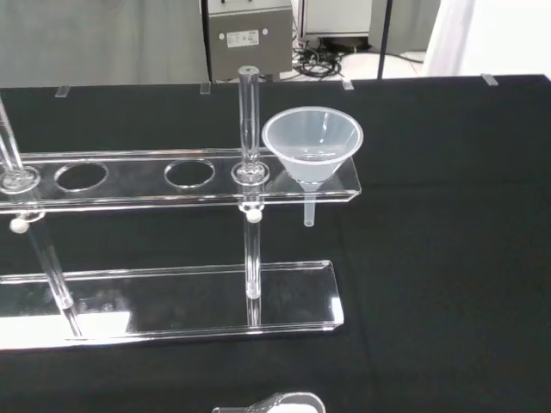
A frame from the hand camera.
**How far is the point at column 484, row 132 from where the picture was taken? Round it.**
89 centimeters.

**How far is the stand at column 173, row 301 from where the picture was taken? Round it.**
60 centimeters.

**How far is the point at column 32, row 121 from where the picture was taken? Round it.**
88 centimeters.

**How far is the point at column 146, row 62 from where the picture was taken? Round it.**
169 centimeters.

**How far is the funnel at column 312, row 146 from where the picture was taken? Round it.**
50 centimeters.

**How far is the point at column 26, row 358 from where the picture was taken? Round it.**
54 centimeters.

